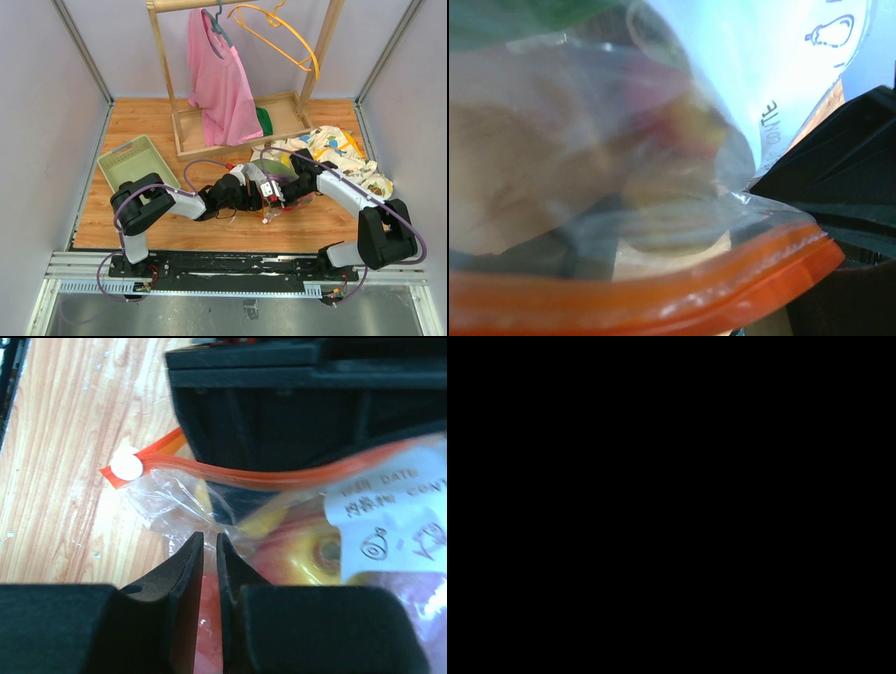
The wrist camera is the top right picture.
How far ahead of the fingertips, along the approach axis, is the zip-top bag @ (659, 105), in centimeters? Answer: 5.2
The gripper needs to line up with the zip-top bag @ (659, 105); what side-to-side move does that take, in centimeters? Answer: left 1.1
